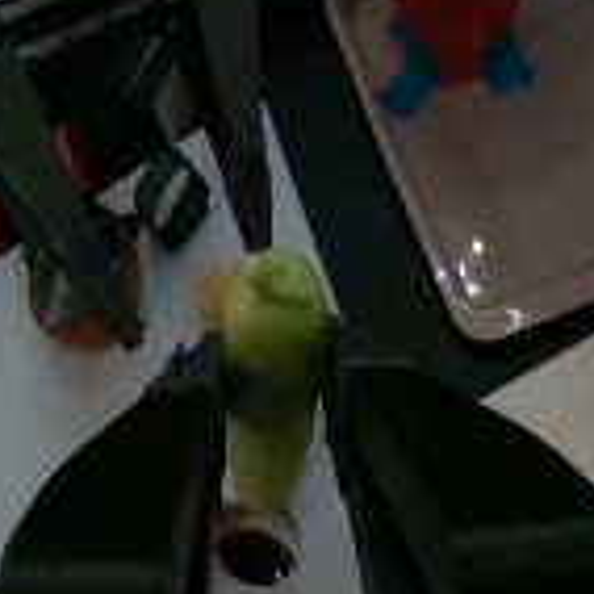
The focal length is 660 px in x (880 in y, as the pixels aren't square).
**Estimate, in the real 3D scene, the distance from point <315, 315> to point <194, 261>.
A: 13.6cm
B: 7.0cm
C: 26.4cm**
C

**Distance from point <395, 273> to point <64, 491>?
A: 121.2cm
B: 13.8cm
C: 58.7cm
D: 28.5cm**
D

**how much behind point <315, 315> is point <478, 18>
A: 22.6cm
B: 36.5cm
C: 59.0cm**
A

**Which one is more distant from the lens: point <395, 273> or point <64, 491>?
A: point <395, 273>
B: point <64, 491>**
A

